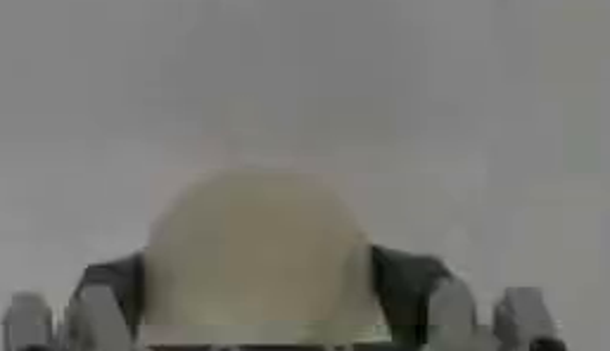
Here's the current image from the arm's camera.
<question>For this image, determine the depth of the spot at pixel x=558, y=1. Report lengths in cm.</question>
<answer>It's 35.0 centimetres away.</answer>
<question>I need to know if the spot at pixel x=592, y=69 is closer than 30 centimetres to the camera.</question>
<answer>No</answer>
<question>is the camera less than 10 centimetres away from the spot at pixel x=380, y=48</question>
<answer>No</answer>
<question>What is the distance between the camera and the spot at pixel x=452, y=257? Report lengths in cm.</question>
<answer>34.5 centimetres or so.</answer>
<question>The spot at pixel x=509, y=276 is how far from the camera? Report lengths in cm.</question>
<answer>36.5 centimetres, roughly.</answer>
<question>In terms of depth, which comes first from the camera: the spot at pixel x=549, y=126 or the spot at pixel x=357, y=3?</question>
<answer>The spot at pixel x=357, y=3 sits closer.</answer>
